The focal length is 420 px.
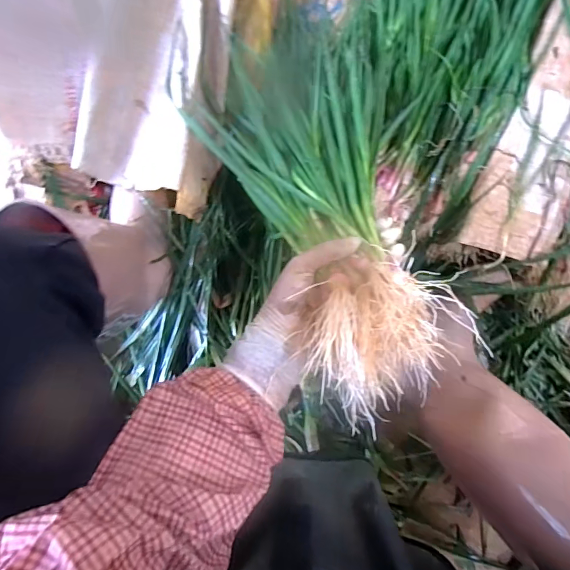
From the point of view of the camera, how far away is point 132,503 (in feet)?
0.909

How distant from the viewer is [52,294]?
0.945 ft

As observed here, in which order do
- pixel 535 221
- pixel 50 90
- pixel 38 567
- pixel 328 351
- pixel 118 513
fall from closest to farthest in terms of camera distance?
pixel 38 567 < pixel 118 513 < pixel 328 351 < pixel 535 221 < pixel 50 90

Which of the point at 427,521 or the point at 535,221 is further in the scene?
the point at 427,521

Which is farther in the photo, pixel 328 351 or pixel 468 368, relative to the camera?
pixel 468 368

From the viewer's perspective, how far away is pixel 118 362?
2.026 feet

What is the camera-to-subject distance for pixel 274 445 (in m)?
0.354

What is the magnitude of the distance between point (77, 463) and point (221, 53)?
0.601 metres

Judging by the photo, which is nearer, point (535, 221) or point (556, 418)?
point (535, 221)

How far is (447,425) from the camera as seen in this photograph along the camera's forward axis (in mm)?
518

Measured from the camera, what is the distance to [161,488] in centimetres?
29.1

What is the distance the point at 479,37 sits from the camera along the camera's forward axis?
0.571m

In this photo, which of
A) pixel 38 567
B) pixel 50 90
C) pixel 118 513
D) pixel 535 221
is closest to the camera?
pixel 38 567

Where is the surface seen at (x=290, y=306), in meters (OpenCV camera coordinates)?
(0.005, 0.017, 0.376)

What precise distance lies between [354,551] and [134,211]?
499 millimetres

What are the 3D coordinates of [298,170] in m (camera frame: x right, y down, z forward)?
(0.016, -0.134, 0.469)

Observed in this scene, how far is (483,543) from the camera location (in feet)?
2.116

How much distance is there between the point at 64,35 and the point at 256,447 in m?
0.625

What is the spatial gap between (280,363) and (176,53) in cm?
51.5

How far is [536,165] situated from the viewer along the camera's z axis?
1.748ft

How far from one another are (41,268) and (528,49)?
656 mm

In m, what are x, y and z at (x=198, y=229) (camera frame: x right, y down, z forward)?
(-0.123, -0.084, 0.596)

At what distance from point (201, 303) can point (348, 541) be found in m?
0.331
